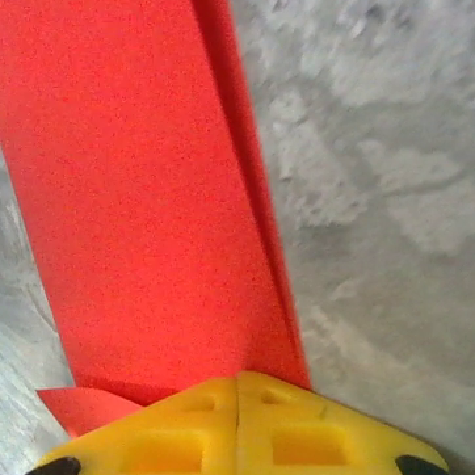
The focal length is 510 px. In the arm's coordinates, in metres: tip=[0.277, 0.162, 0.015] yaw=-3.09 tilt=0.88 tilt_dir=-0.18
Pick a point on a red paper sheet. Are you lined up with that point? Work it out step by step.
Red paper sheet: at (104, 42)
Going straight down, the gripper lands at: (251, 393)
Error right in the image ≈ -0.037 m
Error up in the image ≈ 0.064 m
Image right, in the arm's axes = (cos(yaw), sin(yaw)) = (cos(-3.09), sin(-3.09)) = (-0.999, -0.052)
Image up, in the arm's axes = (-sin(yaw), cos(yaw)) = (0.052, -0.999)
Move = error right × image right + error up × image up = -0.037 × (-0.999, -0.052) + 0.064 × (0.052, -0.999) = (0.040, -0.062) m
New position = tip + move = (0.277, 0.162) + (0.040, -0.062) = (0.317, 0.100) m
Length of the move = √(0.040² + (-0.062)²) = 0.074 m
Lined up (within 0.02 m)? 0.074 ≥ 0.02, so no
